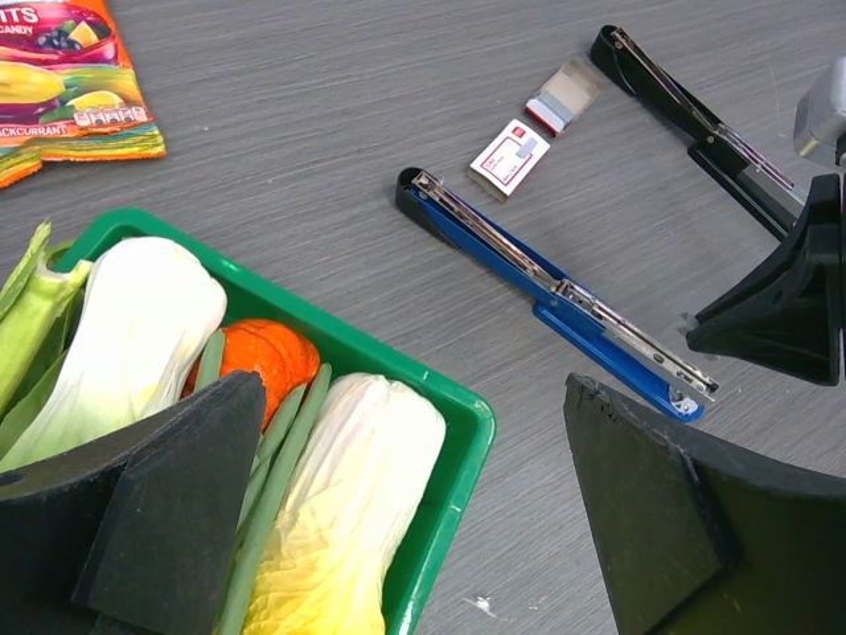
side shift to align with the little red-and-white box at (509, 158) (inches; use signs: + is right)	2.9
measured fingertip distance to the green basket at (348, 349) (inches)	5.7
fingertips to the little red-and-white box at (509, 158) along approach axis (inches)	11.3
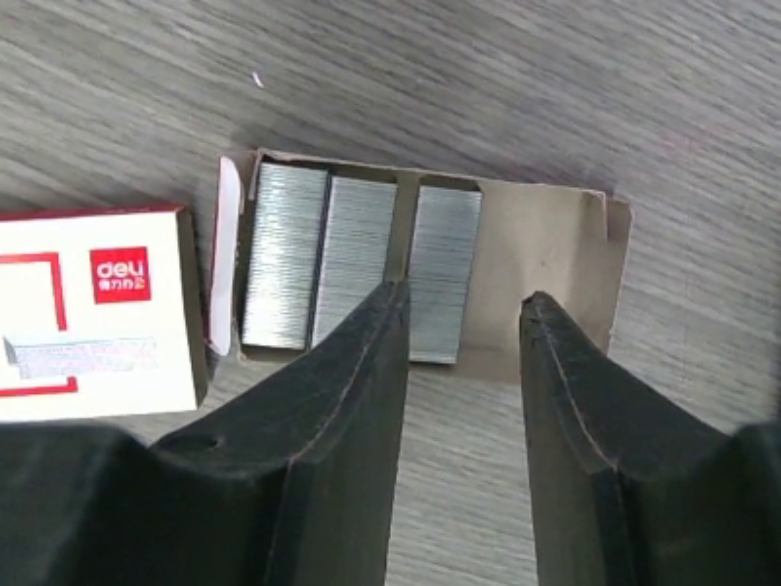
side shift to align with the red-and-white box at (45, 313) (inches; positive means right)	-2.9
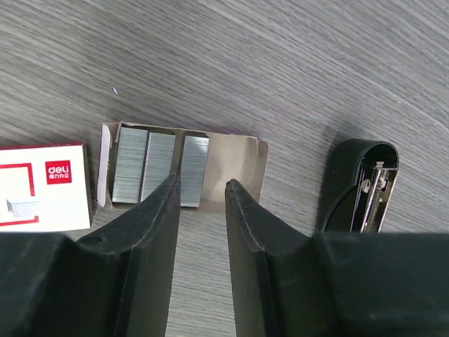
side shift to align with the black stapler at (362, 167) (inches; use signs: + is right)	3.2
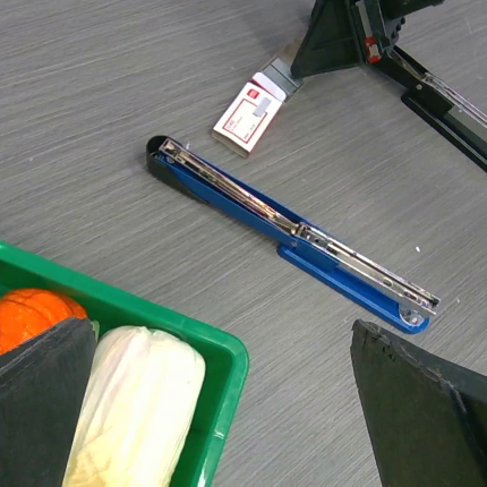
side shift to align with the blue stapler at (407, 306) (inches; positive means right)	6.3
